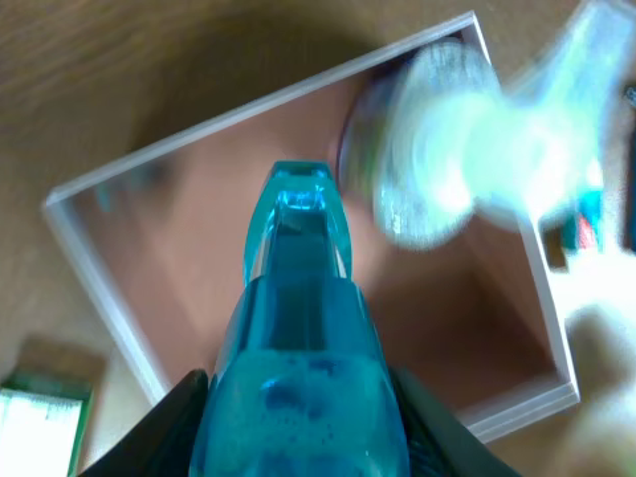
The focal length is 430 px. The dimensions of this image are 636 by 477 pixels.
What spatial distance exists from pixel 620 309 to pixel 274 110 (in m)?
0.292

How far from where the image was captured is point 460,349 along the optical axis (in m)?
0.287

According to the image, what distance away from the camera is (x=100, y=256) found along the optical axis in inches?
10.73

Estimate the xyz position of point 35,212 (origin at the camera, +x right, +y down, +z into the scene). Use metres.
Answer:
(-0.178, -0.016, 0.263)

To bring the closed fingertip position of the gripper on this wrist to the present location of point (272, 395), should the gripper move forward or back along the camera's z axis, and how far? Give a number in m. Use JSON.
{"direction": "back", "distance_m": 0.026}

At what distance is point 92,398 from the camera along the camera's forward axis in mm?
295

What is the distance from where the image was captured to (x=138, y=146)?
0.856 ft

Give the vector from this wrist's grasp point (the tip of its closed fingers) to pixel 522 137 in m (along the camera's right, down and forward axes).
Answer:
(0.074, -0.069, 0.054)

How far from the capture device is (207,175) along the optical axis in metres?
0.266

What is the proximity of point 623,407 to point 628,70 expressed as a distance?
0.838 feet

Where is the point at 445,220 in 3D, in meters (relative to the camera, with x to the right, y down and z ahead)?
(0.055, -0.008, 0.188)

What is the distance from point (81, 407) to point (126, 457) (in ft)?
0.860

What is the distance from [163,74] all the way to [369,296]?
0.193 m

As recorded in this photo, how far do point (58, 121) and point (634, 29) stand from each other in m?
0.364

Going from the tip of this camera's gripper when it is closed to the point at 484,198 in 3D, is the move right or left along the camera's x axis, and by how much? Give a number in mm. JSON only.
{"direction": "right", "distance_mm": 67}

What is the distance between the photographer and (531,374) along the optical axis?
0.237 meters

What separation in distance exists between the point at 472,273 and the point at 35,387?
12.34 inches

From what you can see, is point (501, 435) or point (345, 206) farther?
point (501, 435)

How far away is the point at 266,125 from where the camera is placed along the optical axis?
0.265 meters

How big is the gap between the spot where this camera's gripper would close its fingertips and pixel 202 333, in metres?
0.211

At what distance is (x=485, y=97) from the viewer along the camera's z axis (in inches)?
6.23

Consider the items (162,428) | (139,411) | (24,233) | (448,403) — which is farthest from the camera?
(139,411)

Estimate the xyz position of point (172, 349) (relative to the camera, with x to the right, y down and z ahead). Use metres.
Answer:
(-0.099, 0.076, 0.290)

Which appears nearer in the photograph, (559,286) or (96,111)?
(96,111)

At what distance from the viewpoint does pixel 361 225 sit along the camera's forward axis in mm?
287

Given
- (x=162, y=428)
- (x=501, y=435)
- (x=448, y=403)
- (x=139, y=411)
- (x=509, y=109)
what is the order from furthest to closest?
(x=501, y=435) → (x=139, y=411) → (x=448, y=403) → (x=509, y=109) → (x=162, y=428)

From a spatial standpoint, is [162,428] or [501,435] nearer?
[162,428]
